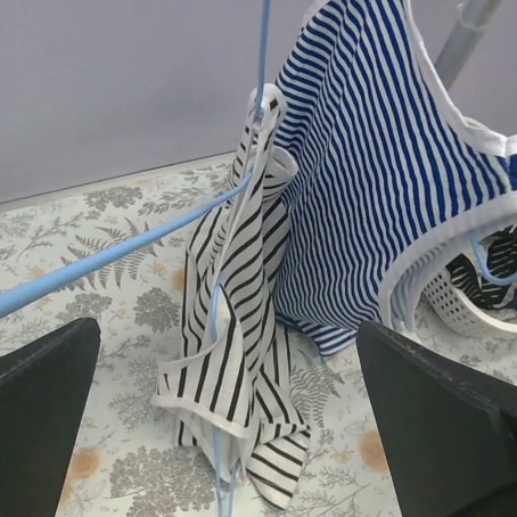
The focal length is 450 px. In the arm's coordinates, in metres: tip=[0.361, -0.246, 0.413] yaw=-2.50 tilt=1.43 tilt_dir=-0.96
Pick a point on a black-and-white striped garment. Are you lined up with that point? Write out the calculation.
Black-and-white striped garment: at (229, 384)
Spot straight below the gripper: (170, 481)
Gap right in the picture ≈ 0.037 m
Gap up in the picture ≈ 0.057 m
Picture right, in the arm's axes = (cos(yaw), sin(yaw)) = (cos(-2.50), sin(-2.50)) = (-0.801, -0.598)
Picture up, in the arm's axes = (-sin(yaw), cos(yaw)) = (0.598, -0.801)
Move = gap right * picture right + gap up * picture up = 0.037 * (-0.801, -0.598) + 0.057 * (0.598, -0.801) = (0.004, -0.068) m
New position = tip + move = (0.361, -0.246) + (0.004, -0.068) = (0.365, -0.314) m
Distance to move = sqrt(0.004^2 + (-0.068)^2) = 0.068 m
Lined up (within 0.02 m)? 0.068 >= 0.02, so no
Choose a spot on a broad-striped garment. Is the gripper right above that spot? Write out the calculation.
Broad-striped garment: at (401, 175)
Spot straight below the gripper: (170, 481)
Gap right in the picture ≈ 0.138 m
Gap up in the picture ≈ 0.166 m
Picture right, in the arm's axes = (cos(yaw), sin(yaw)) = (cos(-2.50), sin(-2.50)) = (-0.801, -0.598)
Picture up, in the arm's axes = (-sin(yaw), cos(yaw)) = (0.598, -0.801)
Move = gap right * picture right + gap up * picture up = 0.138 * (-0.801, -0.598) + 0.166 * (0.598, -0.801) = (-0.011, -0.215) m
New position = tip + move = (0.361, -0.246) + (-0.011, -0.215) = (0.350, -0.461) m
Distance to move = sqrt((-0.011)^2 + (-0.215)^2) = 0.215 m
Lined up (within 0.02 m)? 0.215 >= 0.02, so no
